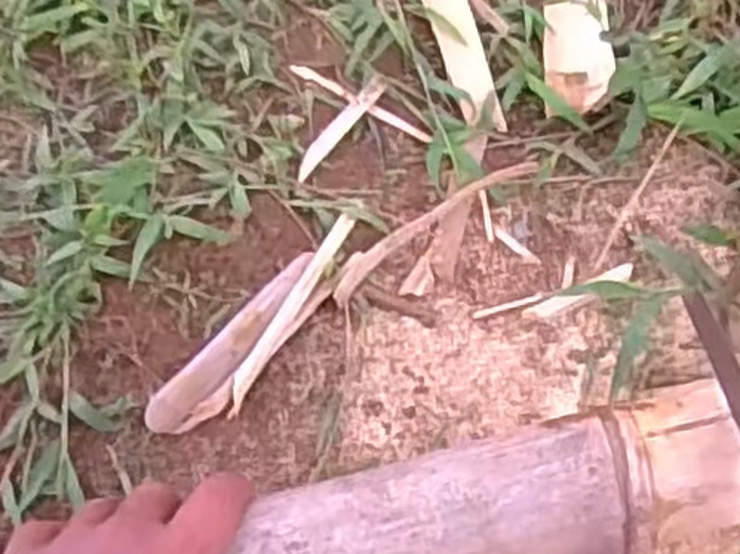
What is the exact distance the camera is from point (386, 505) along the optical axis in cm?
47.6

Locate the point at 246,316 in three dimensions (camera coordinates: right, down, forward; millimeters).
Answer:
(-85, 27, 717)

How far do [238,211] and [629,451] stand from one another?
37.3cm

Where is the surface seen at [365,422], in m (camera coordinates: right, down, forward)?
(-0.002, 0.099, 0.685)

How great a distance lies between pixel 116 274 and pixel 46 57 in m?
0.218

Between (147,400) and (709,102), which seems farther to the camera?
(709,102)

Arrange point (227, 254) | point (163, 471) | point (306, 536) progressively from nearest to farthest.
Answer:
point (306, 536) < point (163, 471) < point (227, 254)

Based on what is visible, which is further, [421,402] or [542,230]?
[542,230]

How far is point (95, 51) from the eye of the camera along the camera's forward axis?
836 millimetres

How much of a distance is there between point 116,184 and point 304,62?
0.195m

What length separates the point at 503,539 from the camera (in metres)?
0.469

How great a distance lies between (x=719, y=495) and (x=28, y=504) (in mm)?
426

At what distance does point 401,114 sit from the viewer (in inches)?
32.13

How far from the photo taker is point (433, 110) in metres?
0.819

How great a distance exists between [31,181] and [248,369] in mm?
222

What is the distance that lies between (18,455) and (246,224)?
21.7 cm

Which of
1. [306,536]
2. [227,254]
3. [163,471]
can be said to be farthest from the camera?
[227,254]

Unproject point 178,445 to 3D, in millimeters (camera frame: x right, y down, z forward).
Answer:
(-124, 110, 680)

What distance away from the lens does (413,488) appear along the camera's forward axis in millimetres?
482

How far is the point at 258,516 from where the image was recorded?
48.6 centimetres

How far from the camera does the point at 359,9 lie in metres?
0.849

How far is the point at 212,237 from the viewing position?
73.9cm

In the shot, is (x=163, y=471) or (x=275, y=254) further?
(x=275, y=254)
